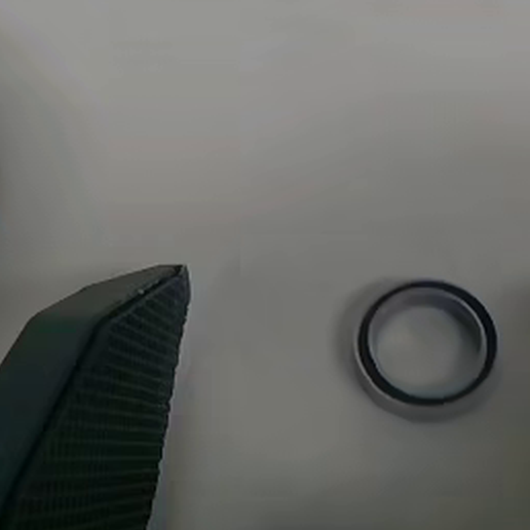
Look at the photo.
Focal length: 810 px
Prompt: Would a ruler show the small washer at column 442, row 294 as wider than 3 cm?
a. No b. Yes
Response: a. No

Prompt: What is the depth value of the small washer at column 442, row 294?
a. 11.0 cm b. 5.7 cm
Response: a. 11.0 cm

